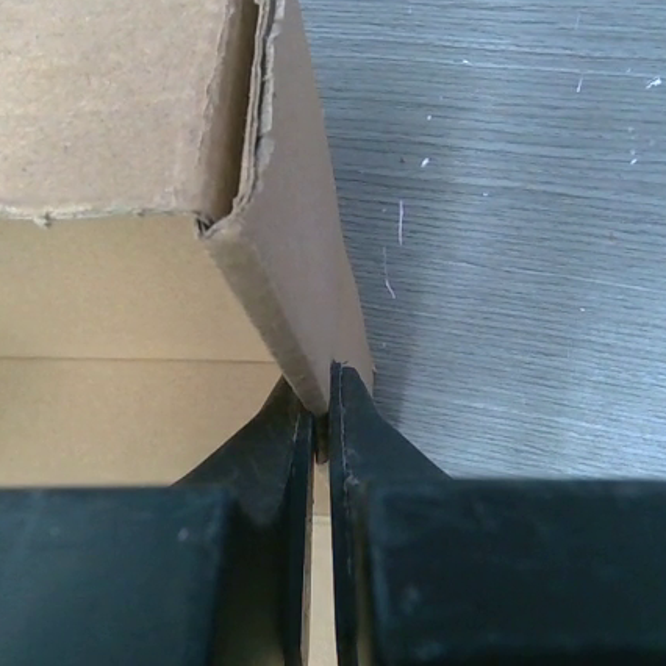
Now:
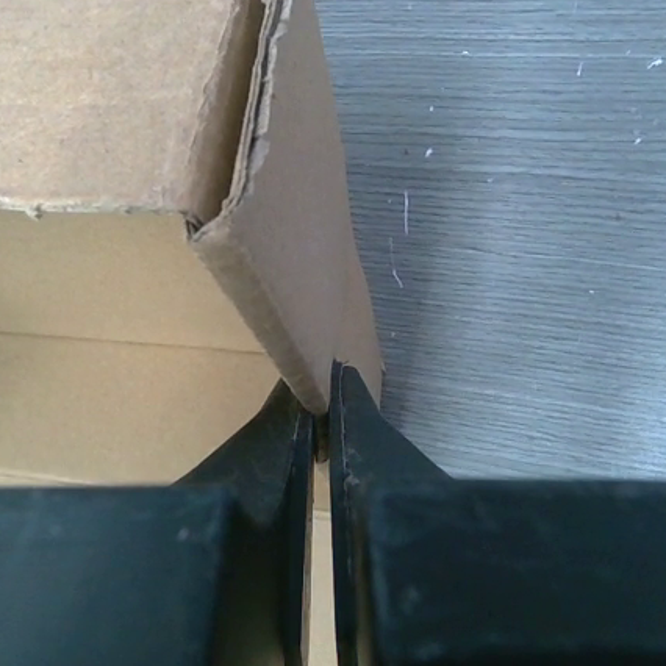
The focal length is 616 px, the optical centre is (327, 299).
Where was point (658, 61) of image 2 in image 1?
[657, 82]
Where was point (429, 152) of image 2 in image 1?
[425, 162]
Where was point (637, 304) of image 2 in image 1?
[625, 323]
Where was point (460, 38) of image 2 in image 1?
[460, 46]
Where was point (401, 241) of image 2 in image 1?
[394, 251]
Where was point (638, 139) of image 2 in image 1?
[634, 160]
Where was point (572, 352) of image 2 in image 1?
[561, 368]
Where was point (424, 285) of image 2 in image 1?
[416, 296]
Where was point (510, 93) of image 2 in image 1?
[509, 105]
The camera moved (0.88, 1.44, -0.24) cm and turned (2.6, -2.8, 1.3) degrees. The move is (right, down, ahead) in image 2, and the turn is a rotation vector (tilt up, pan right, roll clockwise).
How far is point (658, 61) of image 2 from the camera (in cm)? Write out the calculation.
Match in image 1: (657, 82)
Lens distortion: small
Corrected for the turn = (657, 82) rotated by (-2.6, 2.8, -1.3) degrees = (687, 100)
Shift in y = 100 − 61 = 39 px
Pixels from centre = 100 − 299 = -199 px
Depth = (focal length × move down − pixels from centre × move ahead) ÷ shift = (616 × 1.44 − (-199) × (-0.24)) ÷ 39 = (887.04 − 47.76) ÷ 39 = 839.28 ÷ 39 = 21.5 cm
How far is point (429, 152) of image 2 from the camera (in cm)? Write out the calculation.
Match in image 1: (425, 162)
Lens distortion: small
Corrected for the turn = (425, 162) rotated by (-2.6, 2.8, -1.3) degrees = (452, 187)
Shift in y = 187 − 152 = 35 px
Pixels from centre = 187 − 299 = -112 px
Depth = (focal length × move down − pixels from centre × move ahead) ÷ shift = (616 × 1.44 − (-112) × (-0.24)) ÷ 35 = (887.04 − 26.88) ÷ 35 = 860.16 ÷ 35 = 24.6 cm
